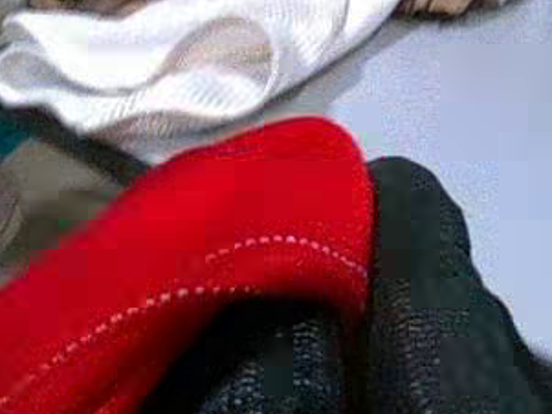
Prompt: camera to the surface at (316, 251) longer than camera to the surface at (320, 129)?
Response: No.

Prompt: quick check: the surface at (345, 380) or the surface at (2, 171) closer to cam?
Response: The surface at (345, 380).

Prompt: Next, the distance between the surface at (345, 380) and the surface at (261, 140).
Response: Approximately 1.5 inches.

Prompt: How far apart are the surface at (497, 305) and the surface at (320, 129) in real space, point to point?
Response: Approximately 1.4 inches.

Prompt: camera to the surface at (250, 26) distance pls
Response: Approximately 10.6 inches.

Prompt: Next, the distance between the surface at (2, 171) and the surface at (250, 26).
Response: Approximately 8.0 inches.

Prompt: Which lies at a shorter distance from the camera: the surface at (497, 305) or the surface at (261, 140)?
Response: The surface at (497, 305).

